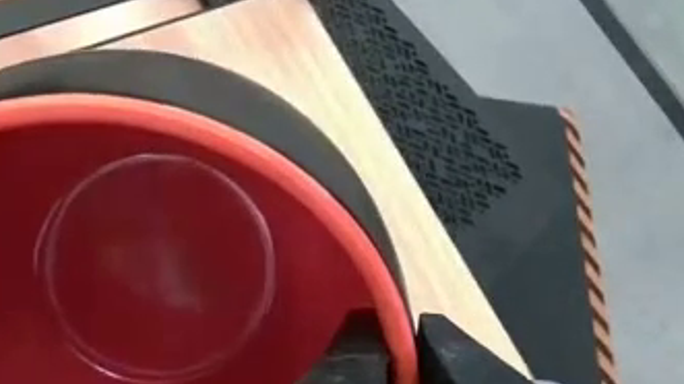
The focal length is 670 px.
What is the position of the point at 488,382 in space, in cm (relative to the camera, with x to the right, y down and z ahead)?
(1.7, 2.2, 7.7)

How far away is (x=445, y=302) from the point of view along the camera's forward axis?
234mm

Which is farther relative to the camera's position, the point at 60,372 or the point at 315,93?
the point at 315,93

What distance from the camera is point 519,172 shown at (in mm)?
745

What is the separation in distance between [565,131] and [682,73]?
0.412 metres

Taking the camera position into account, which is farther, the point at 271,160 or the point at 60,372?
the point at 60,372

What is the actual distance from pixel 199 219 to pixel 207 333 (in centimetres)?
2.6

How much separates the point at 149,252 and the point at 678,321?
1360mm

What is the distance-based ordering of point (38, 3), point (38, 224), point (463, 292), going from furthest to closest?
point (463, 292), point (38, 3), point (38, 224)

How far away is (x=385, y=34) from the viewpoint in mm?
760

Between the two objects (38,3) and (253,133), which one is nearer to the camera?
(253,133)

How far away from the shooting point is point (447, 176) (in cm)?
72.0

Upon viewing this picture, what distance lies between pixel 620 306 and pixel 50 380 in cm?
128.3

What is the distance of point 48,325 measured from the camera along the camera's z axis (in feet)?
0.463

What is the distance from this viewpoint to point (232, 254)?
0.148 metres

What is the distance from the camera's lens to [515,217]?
2.544ft

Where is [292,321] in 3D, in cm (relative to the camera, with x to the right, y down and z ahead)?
(-1.1, 2.8, 14.4)

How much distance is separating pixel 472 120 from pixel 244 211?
2.065 feet

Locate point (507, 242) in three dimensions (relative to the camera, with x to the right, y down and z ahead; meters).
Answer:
(0.200, 0.062, 0.815)

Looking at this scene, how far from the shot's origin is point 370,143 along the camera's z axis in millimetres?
251

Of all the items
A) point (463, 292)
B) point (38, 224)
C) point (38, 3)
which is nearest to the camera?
point (38, 224)

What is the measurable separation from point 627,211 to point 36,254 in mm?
1362

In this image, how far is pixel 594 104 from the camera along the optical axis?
1416 mm
